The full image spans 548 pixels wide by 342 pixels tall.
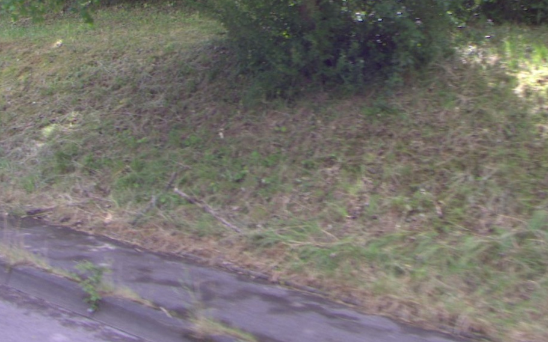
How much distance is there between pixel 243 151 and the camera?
7.88m

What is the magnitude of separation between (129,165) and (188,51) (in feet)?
12.4

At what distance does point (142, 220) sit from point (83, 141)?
279 cm

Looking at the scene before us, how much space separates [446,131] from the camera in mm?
7302

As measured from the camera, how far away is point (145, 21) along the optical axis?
47.6ft

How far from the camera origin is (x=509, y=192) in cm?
623

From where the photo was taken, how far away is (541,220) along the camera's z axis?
5.73 metres

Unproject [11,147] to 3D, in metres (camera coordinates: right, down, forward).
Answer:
(-4.08, -0.36, 9.19)

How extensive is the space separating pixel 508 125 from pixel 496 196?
1.38m

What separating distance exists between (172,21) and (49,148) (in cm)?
631

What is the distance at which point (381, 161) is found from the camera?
278 inches

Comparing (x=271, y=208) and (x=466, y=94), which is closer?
(x=271, y=208)

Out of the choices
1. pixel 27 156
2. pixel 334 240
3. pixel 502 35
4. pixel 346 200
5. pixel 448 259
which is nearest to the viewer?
pixel 448 259

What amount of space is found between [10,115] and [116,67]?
213 cm

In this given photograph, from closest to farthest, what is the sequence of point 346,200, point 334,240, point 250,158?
point 334,240, point 346,200, point 250,158

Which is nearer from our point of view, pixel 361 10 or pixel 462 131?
pixel 462 131

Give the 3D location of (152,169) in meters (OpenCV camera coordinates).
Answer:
(-1.59, -0.03, 7.78)

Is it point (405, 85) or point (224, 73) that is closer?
point (405, 85)

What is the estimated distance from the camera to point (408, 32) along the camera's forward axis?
7906mm

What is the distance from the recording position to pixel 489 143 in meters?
6.99

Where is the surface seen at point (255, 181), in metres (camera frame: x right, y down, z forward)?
(-0.22, 0.12, 7.18)

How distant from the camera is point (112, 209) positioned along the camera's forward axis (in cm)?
710

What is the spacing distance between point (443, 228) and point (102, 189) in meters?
4.26
